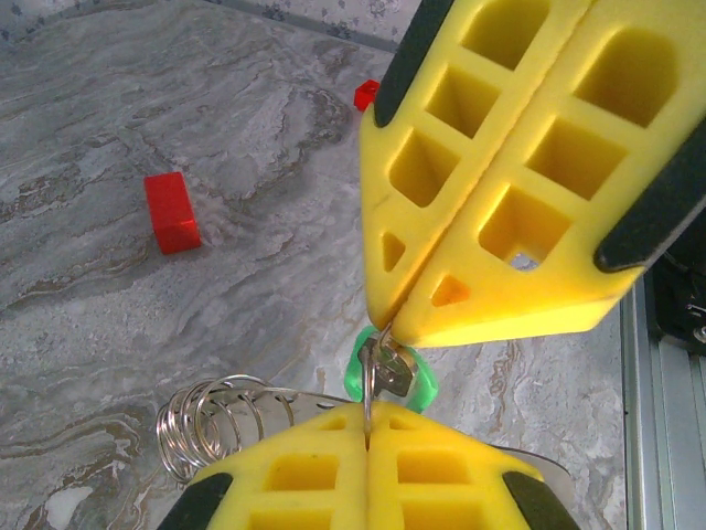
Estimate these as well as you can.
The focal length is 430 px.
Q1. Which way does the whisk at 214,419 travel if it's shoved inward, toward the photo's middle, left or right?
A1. right

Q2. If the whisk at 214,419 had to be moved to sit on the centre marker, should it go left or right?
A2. right

